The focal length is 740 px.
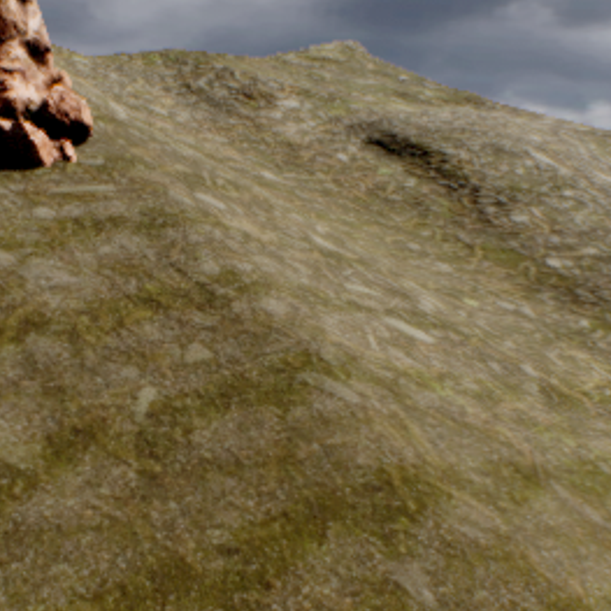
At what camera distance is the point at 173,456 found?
41.8 feet

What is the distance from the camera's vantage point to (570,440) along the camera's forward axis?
1880cm

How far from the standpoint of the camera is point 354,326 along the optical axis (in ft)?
60.9

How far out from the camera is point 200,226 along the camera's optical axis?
19223mm

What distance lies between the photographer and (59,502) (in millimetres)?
11365

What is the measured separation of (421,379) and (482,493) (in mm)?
3674

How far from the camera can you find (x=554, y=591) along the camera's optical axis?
42.4 feet

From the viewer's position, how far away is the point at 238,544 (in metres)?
11.6

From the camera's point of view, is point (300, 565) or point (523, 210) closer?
point (300, 565)

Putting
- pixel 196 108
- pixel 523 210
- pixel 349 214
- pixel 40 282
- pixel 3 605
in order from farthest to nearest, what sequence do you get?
pixel 196 108
pixel 523 210
pixel 349 214
pixel 40 282
pixel 3 605

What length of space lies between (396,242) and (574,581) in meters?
18.8

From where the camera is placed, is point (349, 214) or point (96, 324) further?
point (349, 214)

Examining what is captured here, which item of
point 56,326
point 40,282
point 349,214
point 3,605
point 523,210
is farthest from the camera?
point 523,210

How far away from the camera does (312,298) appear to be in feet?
61.6

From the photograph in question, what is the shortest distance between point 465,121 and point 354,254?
21.9 metres

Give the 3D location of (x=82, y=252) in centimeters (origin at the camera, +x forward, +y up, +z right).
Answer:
(1694, 124, -524)

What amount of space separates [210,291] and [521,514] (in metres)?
7.87

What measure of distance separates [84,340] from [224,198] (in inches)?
351

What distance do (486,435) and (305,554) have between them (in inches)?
255

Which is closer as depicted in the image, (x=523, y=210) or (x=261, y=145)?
(x=523, y=210)

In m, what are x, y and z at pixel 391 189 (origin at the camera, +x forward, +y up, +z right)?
(36.61, 5.27, 3.73)

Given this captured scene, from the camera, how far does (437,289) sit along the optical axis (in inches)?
1055

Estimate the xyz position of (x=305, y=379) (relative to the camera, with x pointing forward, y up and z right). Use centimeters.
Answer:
(1503, -153, -7)
